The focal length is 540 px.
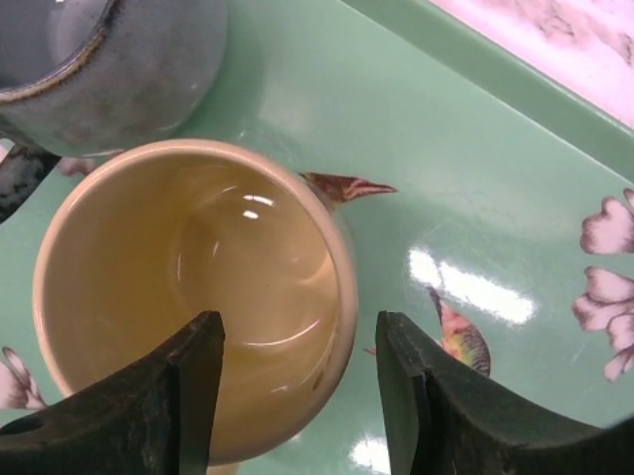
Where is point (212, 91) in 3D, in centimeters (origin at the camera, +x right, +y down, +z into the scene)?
(-4.3, -6.0, 22.1)

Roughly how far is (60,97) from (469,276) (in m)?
0.159

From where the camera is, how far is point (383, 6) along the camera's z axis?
8.15 inches

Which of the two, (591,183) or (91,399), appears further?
(591,183)

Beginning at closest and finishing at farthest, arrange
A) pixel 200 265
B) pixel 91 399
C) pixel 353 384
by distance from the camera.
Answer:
pixel 91 399, pixel 200 265, pixel 353 384

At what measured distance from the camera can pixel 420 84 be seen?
214mm

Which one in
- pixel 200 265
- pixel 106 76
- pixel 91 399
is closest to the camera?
pixel 91 399

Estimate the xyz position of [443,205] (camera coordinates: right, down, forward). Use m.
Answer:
(0.051, -0.013, 0.216)

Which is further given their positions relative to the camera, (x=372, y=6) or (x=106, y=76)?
(x=372, y=6)

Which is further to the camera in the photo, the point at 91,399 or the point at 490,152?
the point at 490,152

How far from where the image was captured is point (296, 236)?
0.200 meters

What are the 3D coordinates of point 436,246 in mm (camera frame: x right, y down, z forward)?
(49, 4, 218)

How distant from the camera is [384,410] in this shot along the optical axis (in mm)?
131

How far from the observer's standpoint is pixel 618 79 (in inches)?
8.36

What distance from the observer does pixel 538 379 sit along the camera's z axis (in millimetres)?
218

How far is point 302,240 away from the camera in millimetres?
200

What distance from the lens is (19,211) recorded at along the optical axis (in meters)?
0.231

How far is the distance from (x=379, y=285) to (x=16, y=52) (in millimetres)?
167

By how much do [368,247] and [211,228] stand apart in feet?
0.211

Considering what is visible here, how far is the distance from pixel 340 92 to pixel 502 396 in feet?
0.519

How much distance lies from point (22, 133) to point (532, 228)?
0.184 metres

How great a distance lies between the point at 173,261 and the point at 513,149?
0.456ft

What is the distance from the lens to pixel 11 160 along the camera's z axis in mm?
200
